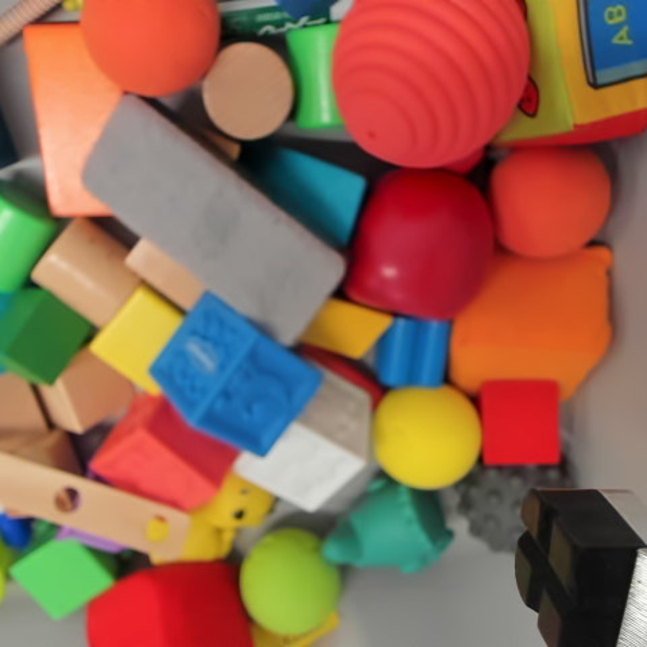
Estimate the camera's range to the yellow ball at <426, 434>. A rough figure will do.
Its depth is about 37 centimeters.

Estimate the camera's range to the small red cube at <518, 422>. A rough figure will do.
Its depth is about 38 centimeters.

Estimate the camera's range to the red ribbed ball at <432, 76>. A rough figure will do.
Its depth is about 25 centimeters.

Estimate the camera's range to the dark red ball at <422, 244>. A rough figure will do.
Its depth is about 32 centimeters.

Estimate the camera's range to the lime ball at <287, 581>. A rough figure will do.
Its depth is about 40 centimeters.

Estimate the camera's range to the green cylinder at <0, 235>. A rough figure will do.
Its depth is about 34 centimeters.

